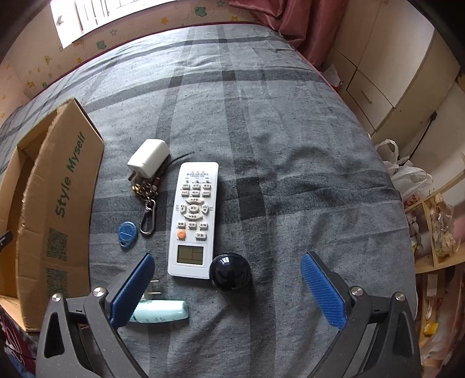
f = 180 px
Query: Which object, the pale mint tube located at (160, 311) or the blue oval key fob located at (127, 234), has more distance to the camera? Format: JSON
Result: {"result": "blue oval key fob"}
Query: The white cube charger located at (149, 158) is how far from the glossy black ball located at (230, 272), in meters? Format: JSON
Result: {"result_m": 0.165}
Query: Tell me the distance from the viewpoint to the long white remote control located at (194, 218). Use meters. Format: JSON
Result: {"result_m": 0.185}
Query: Estimate how far from the lens the grey plaid bed cover located at (291, 145) is. Use meters. Format: JSON
Result: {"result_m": 0.233}
Query: The glossy black ball located at (230, 272) — how wide is it in reality, in meters? Format: JSON
Result: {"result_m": 0.037}
